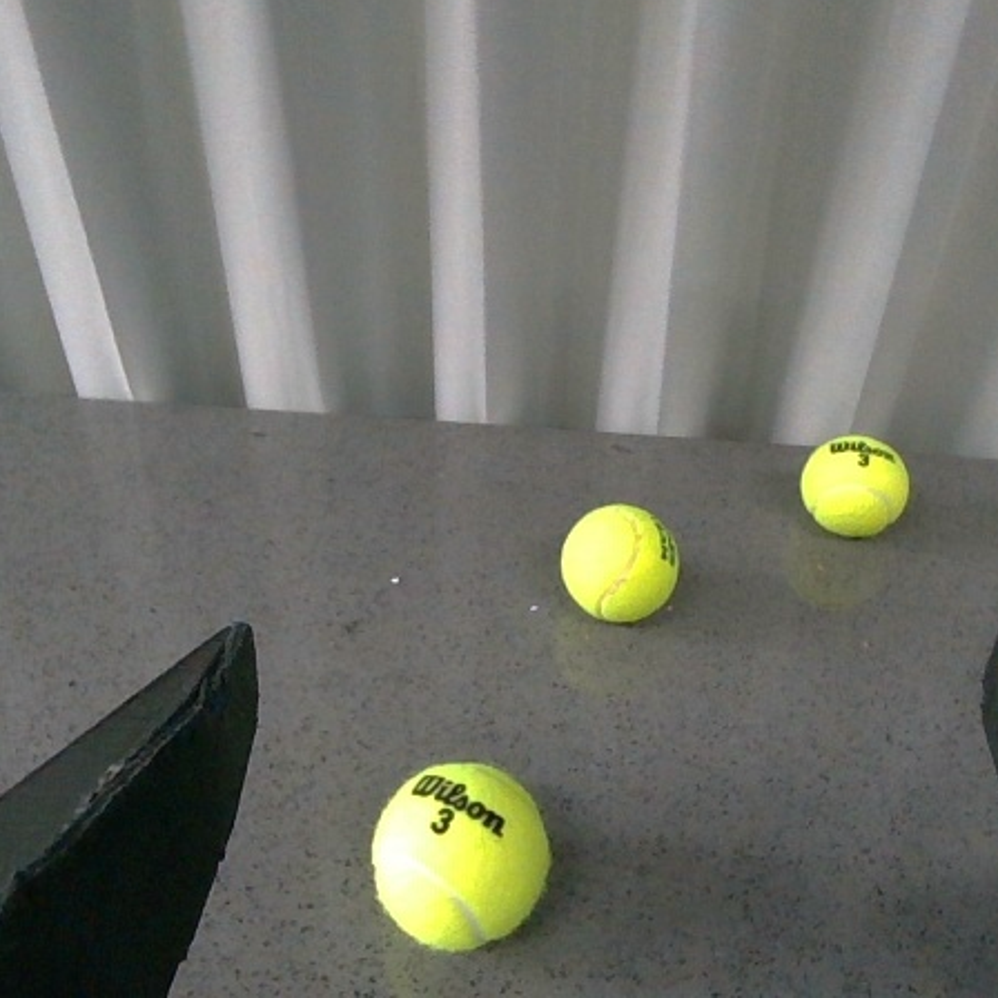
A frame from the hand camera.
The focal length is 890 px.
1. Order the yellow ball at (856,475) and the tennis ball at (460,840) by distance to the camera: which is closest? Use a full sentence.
In the comparison between the yellow ball at (856,475) and the tennis ball at (460,840), the closer to the camera is the tennis ball.
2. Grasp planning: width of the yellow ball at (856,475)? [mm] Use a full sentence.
The yellow ball at (856,475) is approximately 68 mm in width.
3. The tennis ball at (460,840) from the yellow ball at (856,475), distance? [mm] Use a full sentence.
Measured point to point, the tennis ball at (460,840) and the yellow ball at (856,475) are 374 mm apart.
